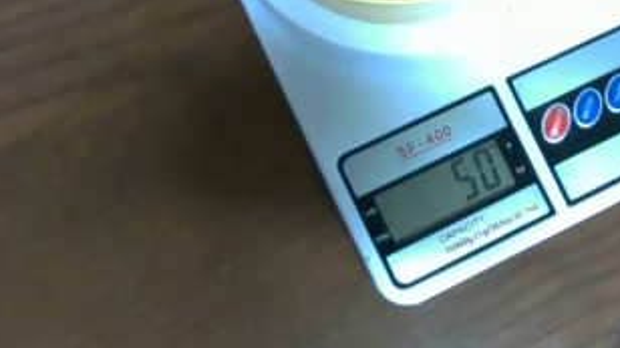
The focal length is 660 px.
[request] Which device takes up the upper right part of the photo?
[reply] It is a white digital scale.
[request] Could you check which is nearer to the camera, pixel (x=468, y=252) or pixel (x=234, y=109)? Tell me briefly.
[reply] It's pixel (x=468, y=252).
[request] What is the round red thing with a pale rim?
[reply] It is a button on the control panel.
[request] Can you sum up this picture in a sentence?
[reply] A white SF-400 digital scale showing 50 sits on a dark brown wood-grain surface, with part of something pale yellow visible at the top edge.
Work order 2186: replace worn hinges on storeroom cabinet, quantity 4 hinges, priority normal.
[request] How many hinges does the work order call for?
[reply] 4 hinges
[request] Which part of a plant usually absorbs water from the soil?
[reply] The roots usually absorb water from the soil.
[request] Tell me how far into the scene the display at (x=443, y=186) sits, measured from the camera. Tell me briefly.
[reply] Around 243 millimeters.
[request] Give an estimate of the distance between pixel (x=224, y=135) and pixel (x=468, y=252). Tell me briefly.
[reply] Roughly 110 millimeters.
